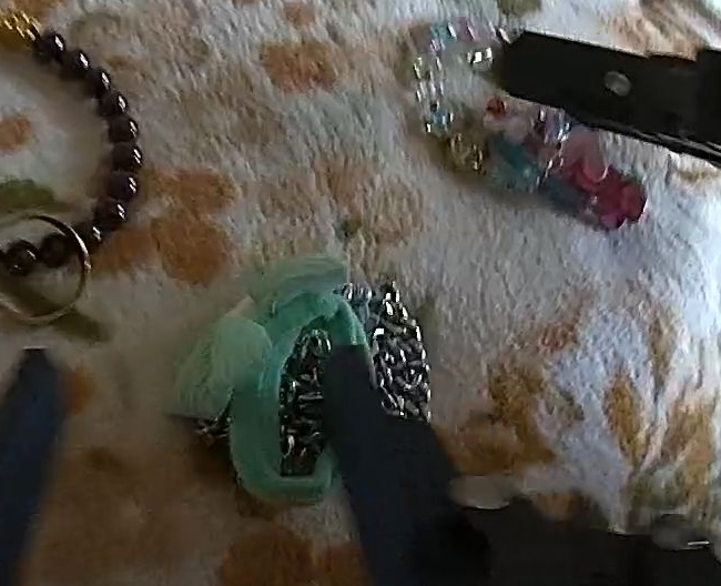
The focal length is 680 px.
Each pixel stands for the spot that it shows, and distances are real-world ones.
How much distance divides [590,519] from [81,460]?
0.13 m

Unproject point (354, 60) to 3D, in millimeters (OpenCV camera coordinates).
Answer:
(0, -68, 197)

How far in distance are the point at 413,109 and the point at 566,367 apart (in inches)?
3.41

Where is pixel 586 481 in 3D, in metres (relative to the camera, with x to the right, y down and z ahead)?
(0.064, 0.052, 0.179)

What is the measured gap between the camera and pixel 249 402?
133mm

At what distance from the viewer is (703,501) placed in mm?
202

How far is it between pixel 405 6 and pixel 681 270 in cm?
13.2

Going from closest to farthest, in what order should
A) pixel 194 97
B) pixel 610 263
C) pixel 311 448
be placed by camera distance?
1. pixel 311 448
2. pixel 194 97
3. pixel 610 263

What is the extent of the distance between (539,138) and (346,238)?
0.08 meters

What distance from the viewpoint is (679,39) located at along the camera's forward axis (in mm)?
295

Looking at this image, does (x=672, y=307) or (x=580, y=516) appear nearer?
(x=580, y=516)

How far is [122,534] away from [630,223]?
18.2 cm

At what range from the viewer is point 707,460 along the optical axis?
0.21 m

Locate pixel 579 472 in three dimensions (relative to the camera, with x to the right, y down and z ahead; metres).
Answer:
(0.061, 0.049, 0.179)

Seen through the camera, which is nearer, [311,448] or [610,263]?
[311,448]

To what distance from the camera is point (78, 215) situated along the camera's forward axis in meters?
0.15

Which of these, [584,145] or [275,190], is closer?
[275,190]

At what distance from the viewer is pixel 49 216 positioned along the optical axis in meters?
0.14

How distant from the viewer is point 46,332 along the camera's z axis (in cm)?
13.5

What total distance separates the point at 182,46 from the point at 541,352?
0.13 metres

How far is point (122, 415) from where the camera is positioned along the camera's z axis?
0.446ft

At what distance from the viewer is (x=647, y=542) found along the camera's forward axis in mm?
84

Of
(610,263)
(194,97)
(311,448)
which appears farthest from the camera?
(610,263)
